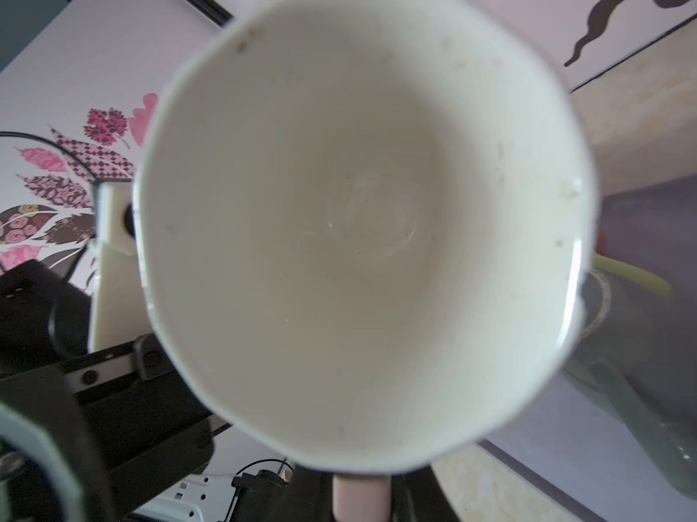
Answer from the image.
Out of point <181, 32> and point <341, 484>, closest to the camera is point <341, 484>.
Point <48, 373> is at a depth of 11.2 cm.
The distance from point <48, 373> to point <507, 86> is 16.1 cm.
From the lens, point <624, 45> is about 39.4 cm away.
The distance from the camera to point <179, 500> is 39.8 cm.
